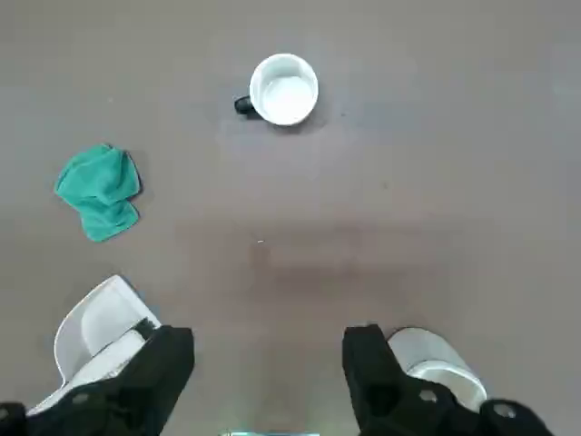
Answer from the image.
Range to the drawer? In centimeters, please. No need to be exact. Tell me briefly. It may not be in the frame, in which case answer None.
None
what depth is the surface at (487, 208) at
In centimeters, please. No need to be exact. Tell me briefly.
It's roughly 59 centimetres from the lens.
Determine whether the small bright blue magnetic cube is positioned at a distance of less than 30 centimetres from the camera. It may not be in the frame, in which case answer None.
None
